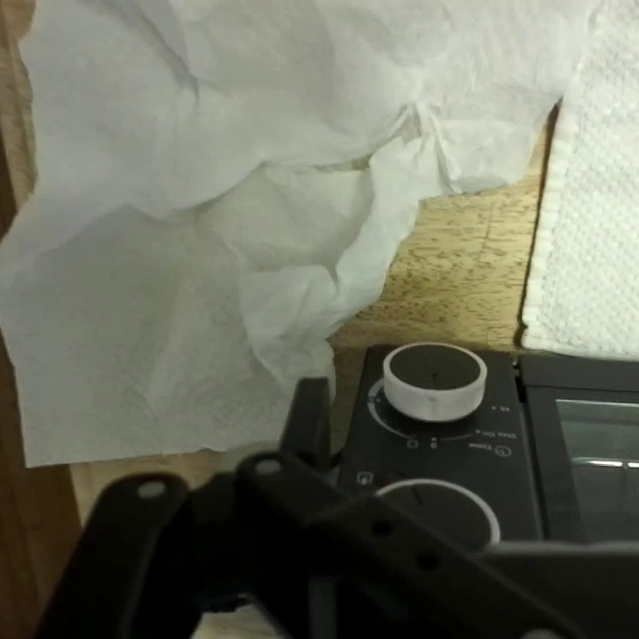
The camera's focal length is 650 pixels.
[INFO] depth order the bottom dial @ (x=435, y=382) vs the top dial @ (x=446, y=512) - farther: bottom dial
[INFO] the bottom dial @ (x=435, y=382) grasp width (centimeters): 4.1
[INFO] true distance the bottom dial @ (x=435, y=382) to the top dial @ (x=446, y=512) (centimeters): 7.0
